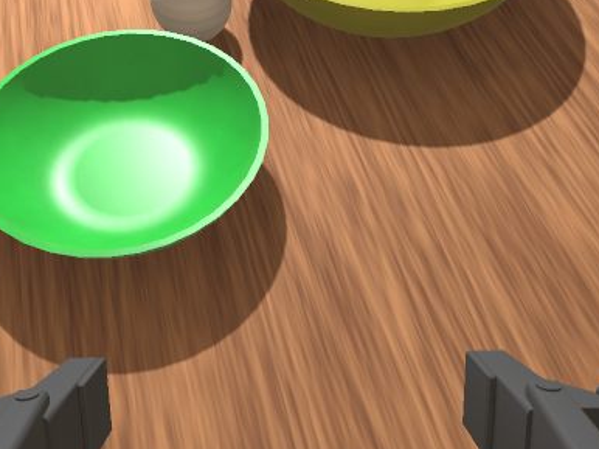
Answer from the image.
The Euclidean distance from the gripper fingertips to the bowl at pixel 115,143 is 176 millimeters.
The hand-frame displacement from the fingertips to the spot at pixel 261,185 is 10 millimeters to the left, 40 millimeters up and 135 millimeters forward.
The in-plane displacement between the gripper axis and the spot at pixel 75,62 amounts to 99 millimeters to the left and 97 millimeters up.
